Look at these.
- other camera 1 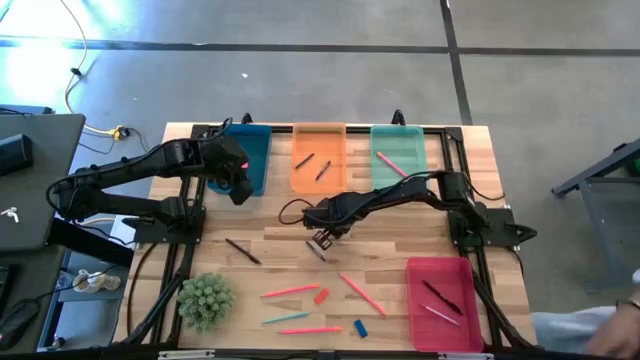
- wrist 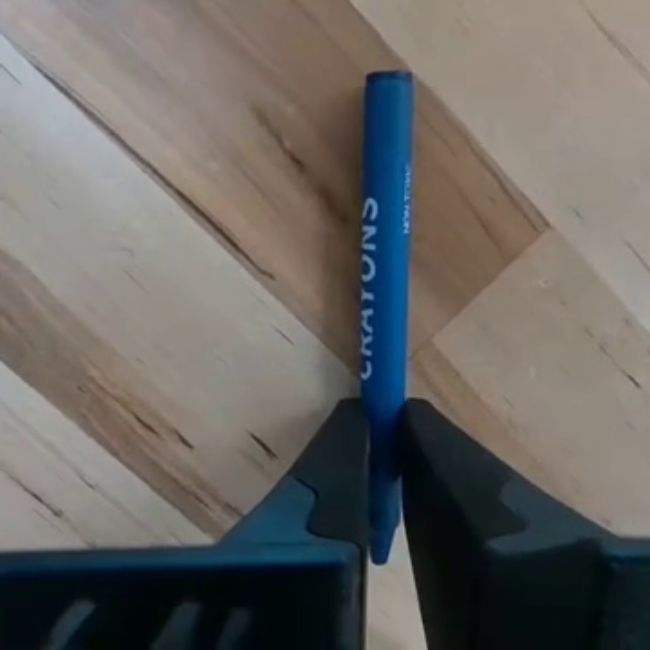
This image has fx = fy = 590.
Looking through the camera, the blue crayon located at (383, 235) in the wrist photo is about 0.091 metres away.
